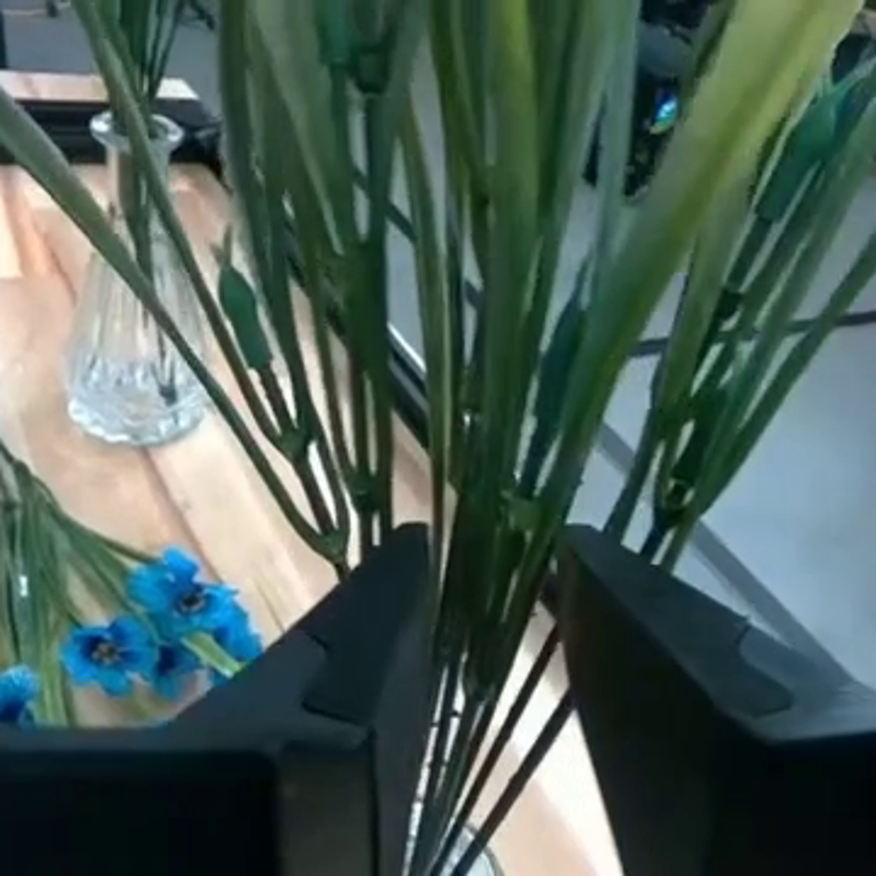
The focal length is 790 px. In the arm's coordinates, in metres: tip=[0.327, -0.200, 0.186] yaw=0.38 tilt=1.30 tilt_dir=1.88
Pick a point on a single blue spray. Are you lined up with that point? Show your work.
Single blue spray: pixel (100, 638)
Where the gripper would land, going straight down: (511, 564)
Offset right in the picture ~ -0.088 m
Offset up in the picture ~ 0.091 m, after correcting for the viewing angle (in raw pixels, the point is below the landing spot)
Picture right, in the arm's axes = (cos(yaw), sin(yaw)) = (cos(0.38), sin(0.38)) = (0.929, 0.371)
Picture up, in the arm's axes = (-sin(yaw), cos(yaw)) = (-0.371, 0.929)
Move = offset right * picture right + offset up * picture up = -0.088 * (0.929, 0.371) + 0.091 * (-0.371, 0.929) = (-0.116, 0.052) m
Goal = tip + move = (0.327, -0.200) + (-0.116, 0.052) = (0.211, -0.148) m
Length of the move = sqrt((-0.116)**2 + 0.052**2) = 0.127 m
Lined up (within 0.02 m)? 0.127 >= 0.02, so no
